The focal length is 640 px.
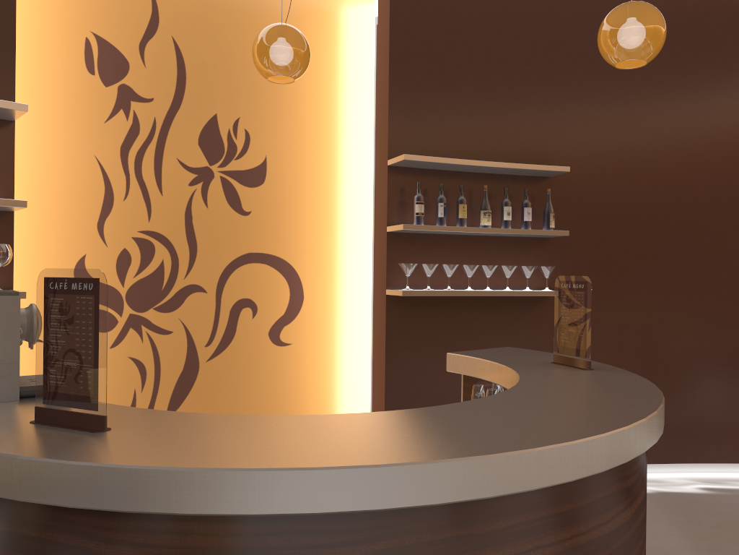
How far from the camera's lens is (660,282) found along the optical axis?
4849 millimetres

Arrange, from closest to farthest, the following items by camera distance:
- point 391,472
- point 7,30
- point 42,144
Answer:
point 391,472, point 7,30, point 42,144

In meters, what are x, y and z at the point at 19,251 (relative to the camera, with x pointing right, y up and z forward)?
(-2.11, 0.15, 3.86)

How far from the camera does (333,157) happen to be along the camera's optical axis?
4941 millimetres

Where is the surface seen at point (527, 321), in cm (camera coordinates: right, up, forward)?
(115, -32, 466)

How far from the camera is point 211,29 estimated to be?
175 inches

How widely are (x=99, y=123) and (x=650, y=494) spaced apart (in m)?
4.46

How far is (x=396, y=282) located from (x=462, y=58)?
164cm

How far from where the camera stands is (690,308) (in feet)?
16.0

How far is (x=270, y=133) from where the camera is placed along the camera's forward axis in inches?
184

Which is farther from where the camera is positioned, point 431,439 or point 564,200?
point 564,200

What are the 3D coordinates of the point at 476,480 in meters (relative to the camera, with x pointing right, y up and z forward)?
(0.24, -0.46, 1.45)

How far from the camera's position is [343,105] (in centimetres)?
498

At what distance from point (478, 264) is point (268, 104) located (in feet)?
6.27

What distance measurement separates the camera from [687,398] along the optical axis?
4874 millimetres

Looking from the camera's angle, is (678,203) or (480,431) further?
(678,203)

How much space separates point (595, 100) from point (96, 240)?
366 cm

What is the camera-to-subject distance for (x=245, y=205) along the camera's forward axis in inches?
180

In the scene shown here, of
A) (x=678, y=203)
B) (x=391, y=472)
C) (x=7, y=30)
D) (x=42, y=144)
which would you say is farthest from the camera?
(x=678, y=203)

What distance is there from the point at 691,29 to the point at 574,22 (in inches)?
37.0

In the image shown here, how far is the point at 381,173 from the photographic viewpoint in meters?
4.40

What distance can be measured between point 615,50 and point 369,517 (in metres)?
2.44

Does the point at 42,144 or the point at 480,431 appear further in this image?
the point at 42,144
